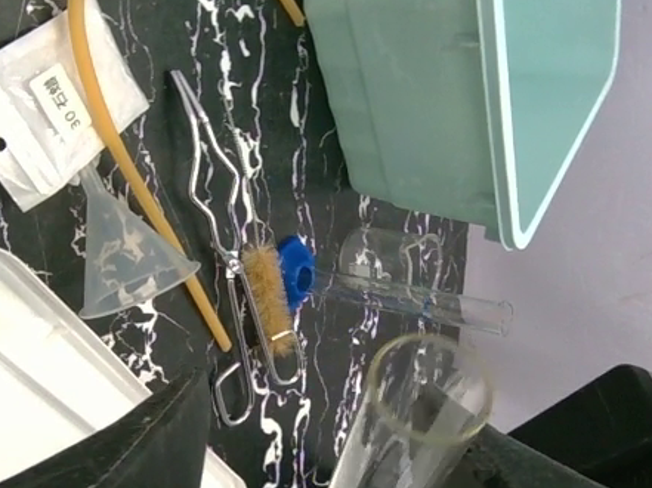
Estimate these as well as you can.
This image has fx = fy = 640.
Q: To come at the funnel from its side facing the gripper, should you approach it from its left or right, in the camera's view?
A: right
Q: Seen from the camera, does reaching the funnel from its right put the hand between the white packet near x=11, y=98 and the funnel?
A: no
Q: A curtain drawn across the picture starting from the right side would cover which first, the blue cap near x=293, y=253 or the white packet near x=11, y=98?
A: the blue cap
